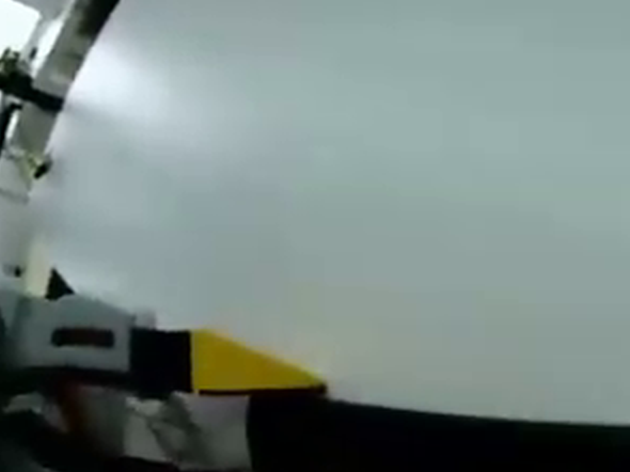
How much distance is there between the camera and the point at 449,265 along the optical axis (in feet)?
0.473

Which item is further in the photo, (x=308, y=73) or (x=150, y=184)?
(x=150, y=184)

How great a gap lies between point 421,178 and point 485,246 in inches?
1.49

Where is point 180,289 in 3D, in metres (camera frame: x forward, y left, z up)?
(0.249, 0.077, -0.028)

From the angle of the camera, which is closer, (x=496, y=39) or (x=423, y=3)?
(x=496, y=39)

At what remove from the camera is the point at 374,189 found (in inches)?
6.87

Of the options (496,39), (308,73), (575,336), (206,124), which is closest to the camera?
(575,336)

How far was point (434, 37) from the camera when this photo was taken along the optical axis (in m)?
0.179

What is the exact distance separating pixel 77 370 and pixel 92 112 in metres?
0.475

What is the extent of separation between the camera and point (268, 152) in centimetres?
22.8

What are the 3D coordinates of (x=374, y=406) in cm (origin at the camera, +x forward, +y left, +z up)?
(13.4, -1.8, -5.4)

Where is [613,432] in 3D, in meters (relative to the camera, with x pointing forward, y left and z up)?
(0.085, -0.072, -0.048)

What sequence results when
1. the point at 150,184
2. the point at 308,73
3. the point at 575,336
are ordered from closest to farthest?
1. the point at 575,336
2. the point at 308,73
3. the point at 150,184

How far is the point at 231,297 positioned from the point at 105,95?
41.6 cm

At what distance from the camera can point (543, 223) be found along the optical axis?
0.126 metres

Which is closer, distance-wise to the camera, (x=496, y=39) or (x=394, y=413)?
(x=394, y=413)

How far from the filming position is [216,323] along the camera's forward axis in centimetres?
21.8

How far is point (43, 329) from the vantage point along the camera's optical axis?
0.465 feet

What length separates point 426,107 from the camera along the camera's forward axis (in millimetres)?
170

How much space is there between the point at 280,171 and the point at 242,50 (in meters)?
0.123

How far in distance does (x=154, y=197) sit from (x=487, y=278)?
242 millimetres

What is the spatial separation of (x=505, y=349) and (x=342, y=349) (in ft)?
0.203

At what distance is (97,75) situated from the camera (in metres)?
0.582
